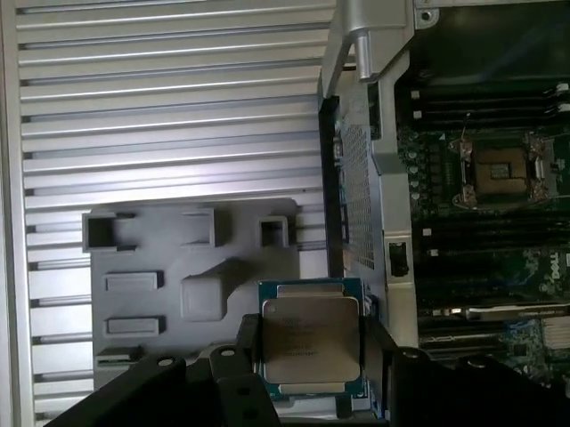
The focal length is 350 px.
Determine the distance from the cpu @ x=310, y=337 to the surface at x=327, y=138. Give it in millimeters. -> 247 millimeters
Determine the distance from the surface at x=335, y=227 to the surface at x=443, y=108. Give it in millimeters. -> 167 millimeters
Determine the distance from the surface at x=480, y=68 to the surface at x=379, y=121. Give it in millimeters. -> 197 millimeters
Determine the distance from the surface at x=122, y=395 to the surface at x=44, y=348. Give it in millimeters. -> 362 millimeters
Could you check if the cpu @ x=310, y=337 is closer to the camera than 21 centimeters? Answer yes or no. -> yes
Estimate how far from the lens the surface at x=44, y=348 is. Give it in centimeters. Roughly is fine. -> 36 centimeters
